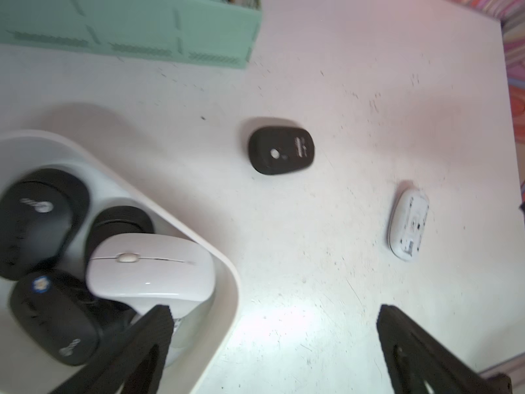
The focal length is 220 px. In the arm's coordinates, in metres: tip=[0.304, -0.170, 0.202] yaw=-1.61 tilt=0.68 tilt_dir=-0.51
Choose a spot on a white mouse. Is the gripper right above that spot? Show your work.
White mouse: at (144, 270)
Where the gripper would land: (229, 266)
Gap right in the image ~ -0.071 m
Gap up in the image ~ 0.002 m
Image right, in the arm's axes = (cos(yaw), sin(yaw)) = (cos(-1.61), sin(-1.61)) = (-0.039, -0.999)
Image up, in the arm's axes = (-sin(yaw), cos(yaw)) = (0.999, -0.039)
Move = gap right * image right + gap up * image up = -0.071 * (-0.039, -0.999) + 0.002 * (0.999, -0.039) = (0.005, 0.071) m
Goal = tip + move = (0.304, -0.170) + (0.005, 0.071) = (0.309, -0.099) m
Length of the move = sqrt(0.005**2 + 0.071**2) = 0.071 m
Lined up (within 0.02 m)? 0.071 >= 0.02, so no
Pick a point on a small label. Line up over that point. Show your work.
Small label: at (41, 283)
Where the gripper would land: (229, 266)
Gap right in the image ~ -0.155 m
Gap up in the image ~ -0.009 m
Image right, in the arm's axes = (cos(yaw), sin(yaw)) = (cos(-1.61), sin(-1.61)) = (-0.039, -0.999)
Image up, in the arm's axes = (-sin(yaw), cos(yaw)) = (0.999, -0.039)
Move = gap right * image right + gap up * image up = -0.155 * (-0.039, -0.999) + (-0.009) * (0.999, -0.039) = (-0.003, 0.155) m
Goal = tip + move = (0.304, -0.170) + (-0.003, 0.155) = (0.301, -0.015) m
Length of the move = sqrt((-0.003)**2 + 0.155**2) = 0.155 m
Lined up before the move (within 0.02 m)? 0.155 >= 0.02, so no
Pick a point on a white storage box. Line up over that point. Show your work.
White storage box: at (30, 146)
Where the gripper would land: (229, 266)
Gap right in the image ~ -0.174 m
Gap up in the image ~ 0.103 m
Image right, in the arm's axes = (cos(yaw), sin(yaw)) = (cos(-1.61), sin(-1.61)) = (-0.039, -0.999)
Image up, in the arm's axes = (-sin(yaw), cos(yaw)) = (0.999, -0.039)
Move = gap right * image right + gap up * image up = -0.174 * (-0.039, -0.999) + 0.103 * (0.999, -0.039) = (0.110, 0.170) m
Goal = tip + move = (0.304, -0.170) + (0.110, 0.170) = (0.414, 0.000) m
Length of the move = sqrt(0.110**2 + 0.170**2) = 0.202 m
Lined up before the move (within 0.02 m)? 0.202 >= 0.02, so no
